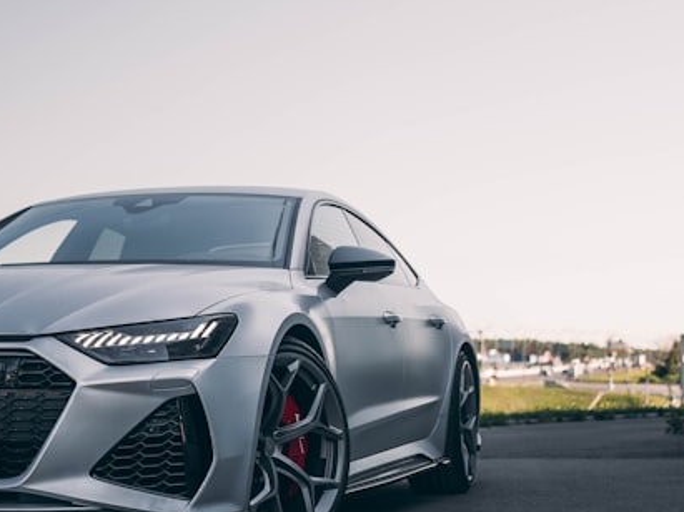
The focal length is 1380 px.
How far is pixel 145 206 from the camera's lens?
6.54 m

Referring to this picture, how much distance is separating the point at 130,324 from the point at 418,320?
2836mm

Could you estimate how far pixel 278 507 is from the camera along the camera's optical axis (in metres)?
5.15

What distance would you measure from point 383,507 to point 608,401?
21.1 meters

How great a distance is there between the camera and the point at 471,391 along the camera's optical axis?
8336 millimetres

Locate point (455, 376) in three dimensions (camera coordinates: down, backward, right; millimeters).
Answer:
(691, -7999, 655)

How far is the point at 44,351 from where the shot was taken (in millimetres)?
4579

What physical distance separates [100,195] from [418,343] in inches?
70.9

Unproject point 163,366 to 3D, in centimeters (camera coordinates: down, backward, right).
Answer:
(37, -468, -59)

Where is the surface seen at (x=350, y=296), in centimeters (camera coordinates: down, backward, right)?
(18, -623, 4)

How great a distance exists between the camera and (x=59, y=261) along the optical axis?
6270 millimetres

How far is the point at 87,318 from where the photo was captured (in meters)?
4.71

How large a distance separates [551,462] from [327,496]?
5.40 metres

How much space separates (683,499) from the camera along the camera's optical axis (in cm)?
754

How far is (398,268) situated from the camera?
7.85 m

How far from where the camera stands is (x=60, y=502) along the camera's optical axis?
451 cm
